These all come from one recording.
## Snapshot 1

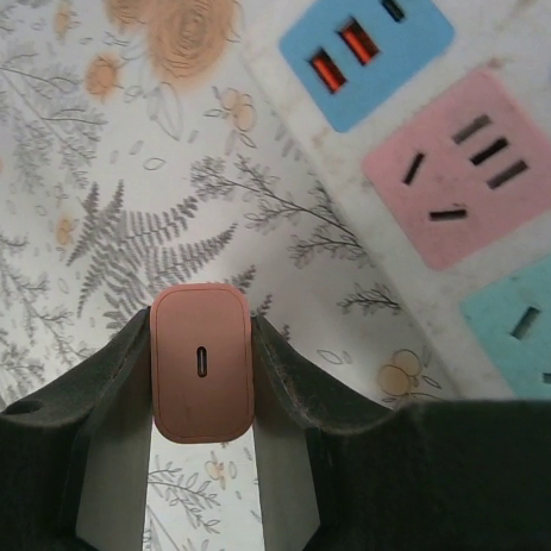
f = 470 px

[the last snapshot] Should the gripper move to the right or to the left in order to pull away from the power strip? left
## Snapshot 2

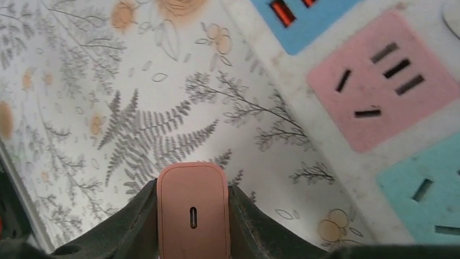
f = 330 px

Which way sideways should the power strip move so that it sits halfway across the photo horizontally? left
